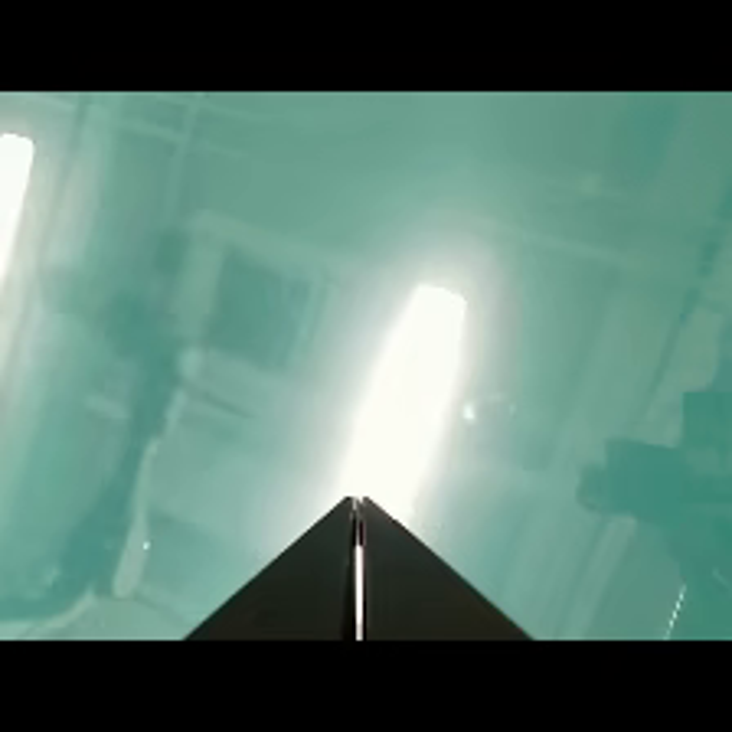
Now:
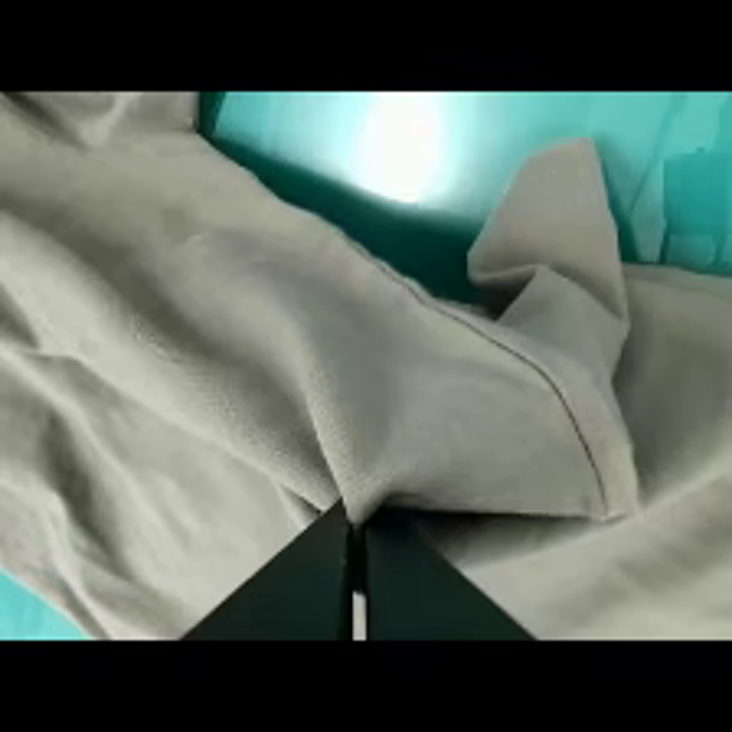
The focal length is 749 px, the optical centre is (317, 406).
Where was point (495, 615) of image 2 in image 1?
on the gripper
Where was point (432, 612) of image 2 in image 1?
on the gripper
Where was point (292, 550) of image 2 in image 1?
on the gripper
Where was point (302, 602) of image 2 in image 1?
on the gripper
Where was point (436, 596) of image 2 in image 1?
on the gripper
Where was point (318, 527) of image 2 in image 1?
on the gripper
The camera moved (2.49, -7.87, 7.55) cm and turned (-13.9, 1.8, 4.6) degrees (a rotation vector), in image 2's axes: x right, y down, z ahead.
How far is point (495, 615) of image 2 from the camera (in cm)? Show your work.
Match in image 1: it moves with the camera, so can't triangulate
Estimated depth ≈ 11.3 cm
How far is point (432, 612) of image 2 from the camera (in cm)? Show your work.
Match in image 1: it moves with the camera, so can't triangulate
Estimated depth ≈ 11.3 cm
